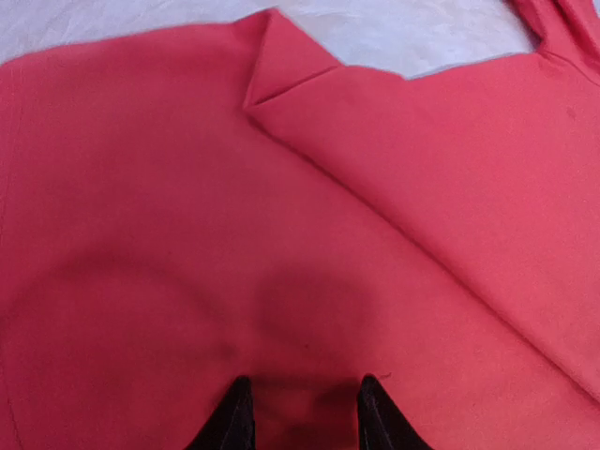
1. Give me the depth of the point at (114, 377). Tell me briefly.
The scene depth at the point at (114, 377) is 92 mm.
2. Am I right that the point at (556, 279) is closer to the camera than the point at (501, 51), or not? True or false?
True
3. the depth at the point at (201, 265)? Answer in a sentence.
Seen from the camera, the point at (201, 265) lies at a depth of 99 mm.
